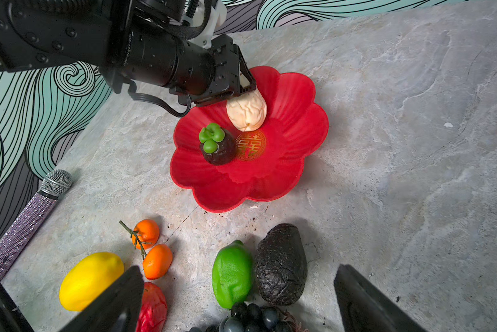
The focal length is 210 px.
- is the avocado at x=280, y=258 over 10 cm wide
- No
- How long would a straight line from the yellow plastic lemon at x=96, y=271 to the red flower-shaped fruit bowl at x=263, y=172 be? Tell me briefly.
- I'd say 26.9 cm.
- Which has the larger depth value, the avocado at x=280, y=258 or the yellow plastic lemon at x=96, y=271? Tell me briefly.
- I'd go with the yellow plastic lemon.
